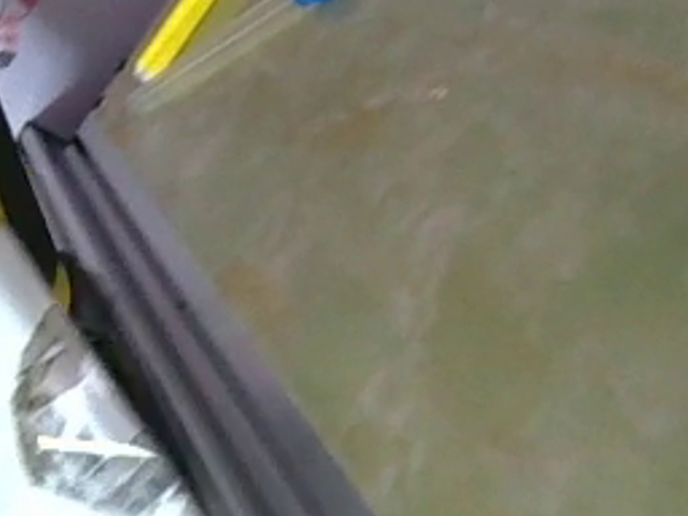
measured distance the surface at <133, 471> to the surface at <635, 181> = 21.6 cm
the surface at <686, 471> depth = 24.7 cm
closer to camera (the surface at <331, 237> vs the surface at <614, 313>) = The surface at <614, 313>
